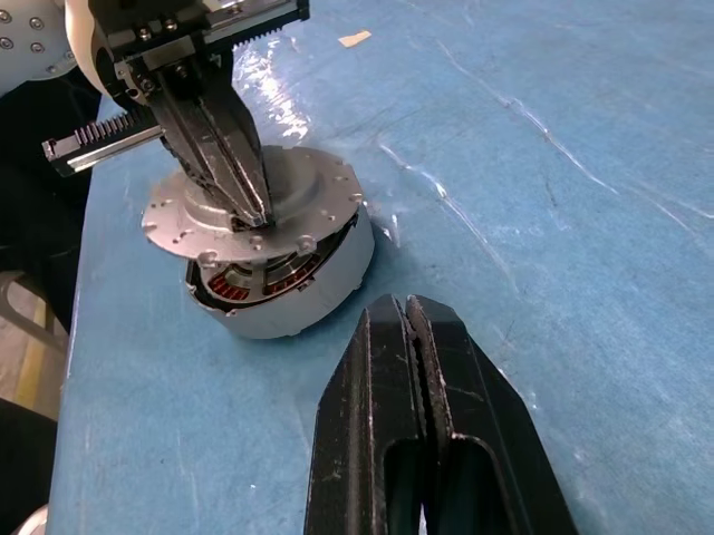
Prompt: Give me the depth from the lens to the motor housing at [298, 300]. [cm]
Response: about 18.3 centimetres

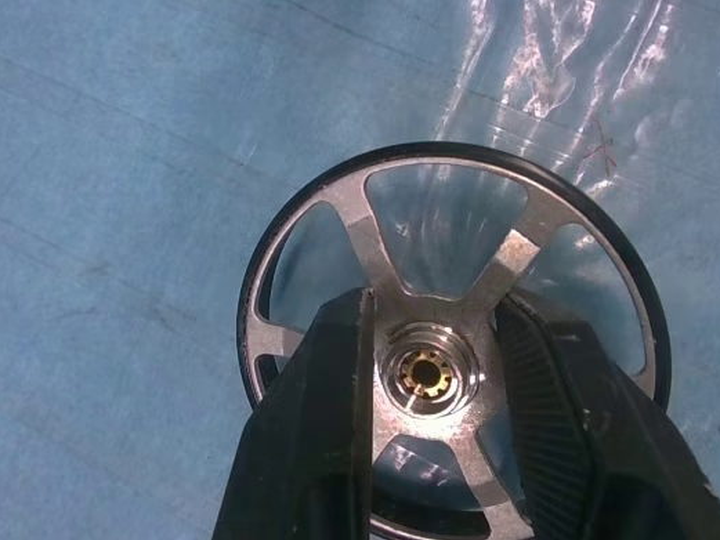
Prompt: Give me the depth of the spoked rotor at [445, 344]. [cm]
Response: about 10.7 centimetres

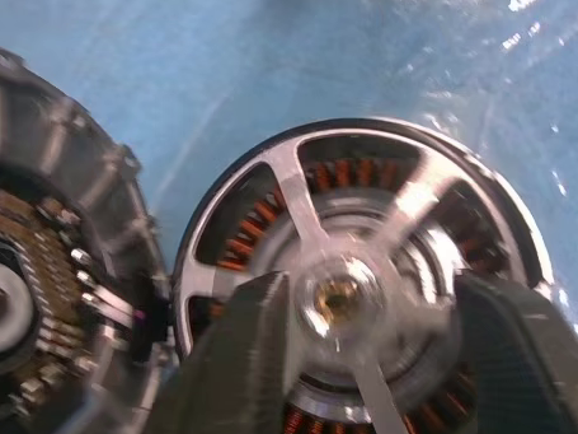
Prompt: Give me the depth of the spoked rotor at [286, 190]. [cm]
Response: about 13.0 centimetres

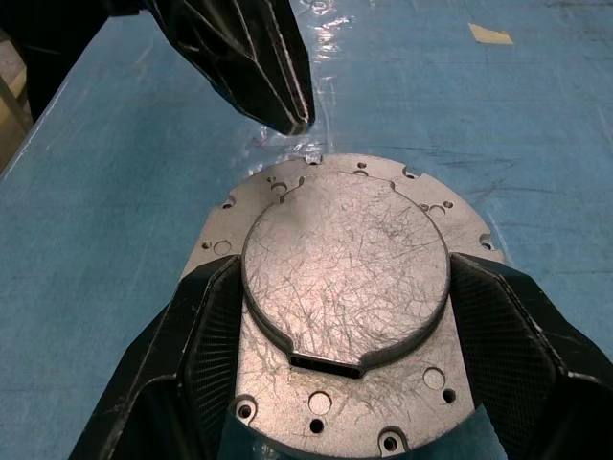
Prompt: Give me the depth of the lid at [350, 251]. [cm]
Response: about 9.9 centimetres

